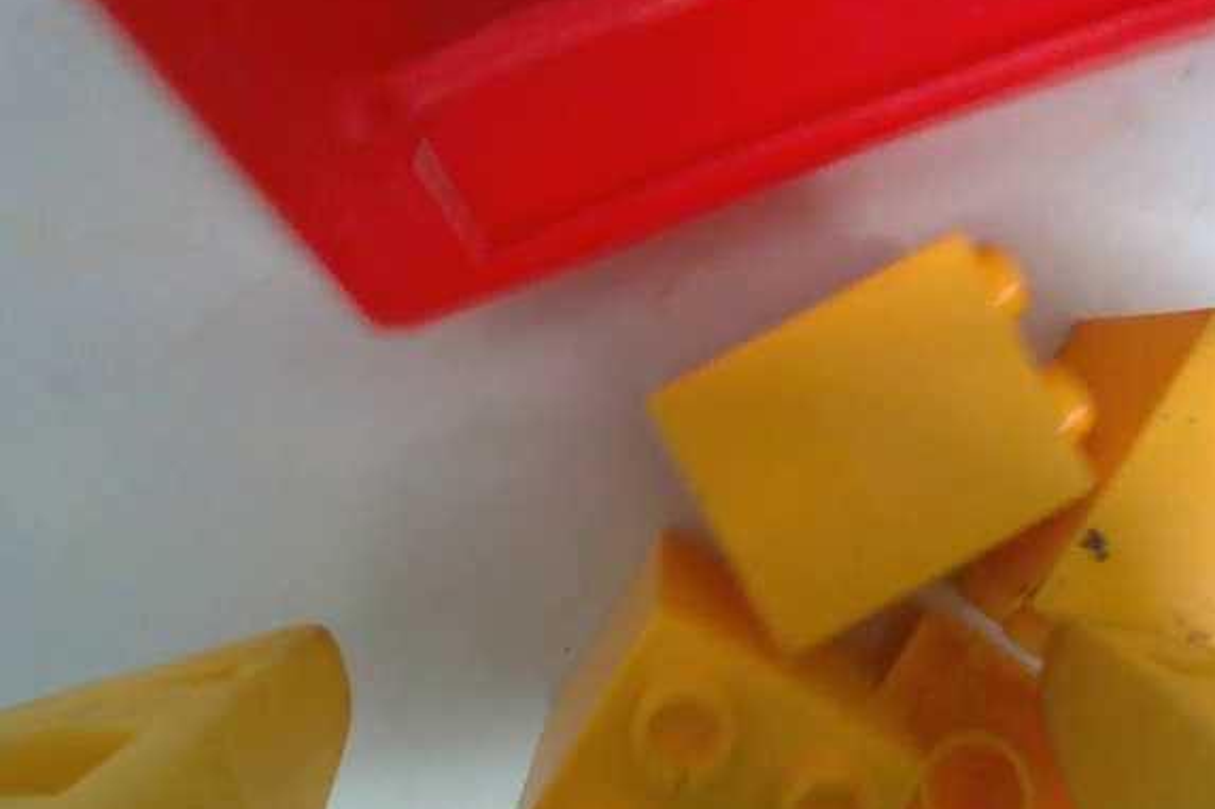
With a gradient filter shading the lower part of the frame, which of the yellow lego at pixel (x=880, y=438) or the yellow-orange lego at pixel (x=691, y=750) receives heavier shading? The yellow-orange lego
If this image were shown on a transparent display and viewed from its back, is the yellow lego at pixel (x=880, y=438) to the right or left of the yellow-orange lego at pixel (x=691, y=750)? Left
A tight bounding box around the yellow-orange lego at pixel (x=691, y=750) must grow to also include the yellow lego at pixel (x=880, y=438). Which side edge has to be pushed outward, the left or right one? Right
